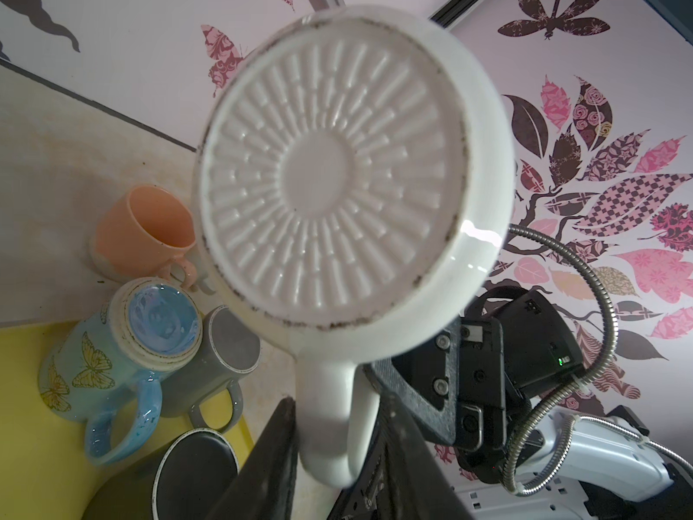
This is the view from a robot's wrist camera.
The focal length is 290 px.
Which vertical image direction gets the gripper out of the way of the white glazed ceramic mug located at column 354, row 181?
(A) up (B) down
B
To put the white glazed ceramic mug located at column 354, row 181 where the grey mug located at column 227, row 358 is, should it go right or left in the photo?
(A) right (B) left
B
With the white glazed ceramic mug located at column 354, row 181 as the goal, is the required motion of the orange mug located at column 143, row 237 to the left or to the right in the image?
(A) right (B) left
A
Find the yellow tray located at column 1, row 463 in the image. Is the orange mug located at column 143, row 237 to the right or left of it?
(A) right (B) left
A
